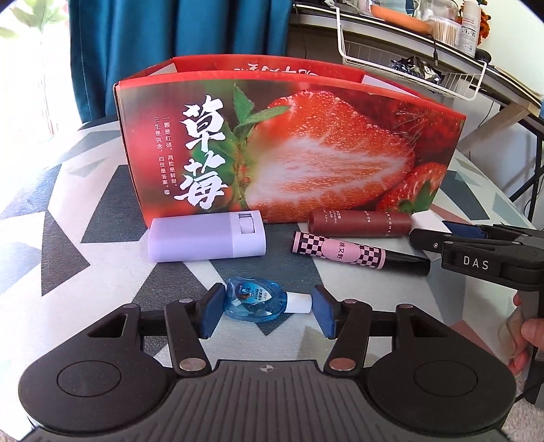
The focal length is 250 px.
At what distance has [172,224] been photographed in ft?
0.605

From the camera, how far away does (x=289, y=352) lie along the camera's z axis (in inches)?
5.58

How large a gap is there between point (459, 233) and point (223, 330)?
23.3 centimetres

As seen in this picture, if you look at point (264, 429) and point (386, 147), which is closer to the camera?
point (264, 429)

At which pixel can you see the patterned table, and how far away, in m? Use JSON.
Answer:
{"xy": [102, 258], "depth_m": 0.179}

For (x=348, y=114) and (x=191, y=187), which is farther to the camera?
(x=191, y=187)

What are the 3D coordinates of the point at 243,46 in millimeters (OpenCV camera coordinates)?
(-49, -368, 414)

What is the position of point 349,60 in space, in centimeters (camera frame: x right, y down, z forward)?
(16.6, -34.4, 41.7)

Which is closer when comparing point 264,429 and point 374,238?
point 264,429

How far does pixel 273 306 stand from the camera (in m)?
0.145

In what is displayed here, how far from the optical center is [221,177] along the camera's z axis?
0.604 feet

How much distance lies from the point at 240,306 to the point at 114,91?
161 mm

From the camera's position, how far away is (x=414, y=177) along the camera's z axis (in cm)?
21.5

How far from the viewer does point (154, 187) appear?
180 mm

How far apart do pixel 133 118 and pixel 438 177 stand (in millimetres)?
282

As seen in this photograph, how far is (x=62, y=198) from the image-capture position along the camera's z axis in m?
0.233

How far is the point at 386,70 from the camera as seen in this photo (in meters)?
0.394

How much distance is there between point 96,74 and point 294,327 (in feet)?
1.993

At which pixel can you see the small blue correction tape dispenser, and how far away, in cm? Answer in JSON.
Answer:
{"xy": [250, 298], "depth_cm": 14.3}

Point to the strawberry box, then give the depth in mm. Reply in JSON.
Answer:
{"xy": [289, 150], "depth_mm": 178}
